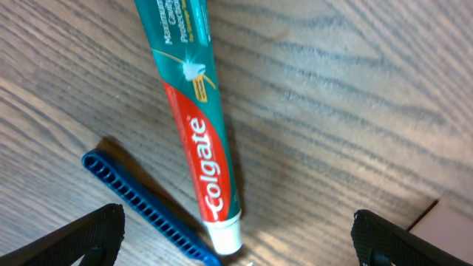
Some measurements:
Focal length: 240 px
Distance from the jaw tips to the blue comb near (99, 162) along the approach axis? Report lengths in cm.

3.1cm in the pointing direction.

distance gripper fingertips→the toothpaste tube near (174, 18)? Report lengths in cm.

Close to 8.2cm.

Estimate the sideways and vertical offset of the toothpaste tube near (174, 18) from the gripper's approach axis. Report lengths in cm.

Go 2.3cm to the left and 7.1cm up.

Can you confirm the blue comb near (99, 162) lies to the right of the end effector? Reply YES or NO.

NO

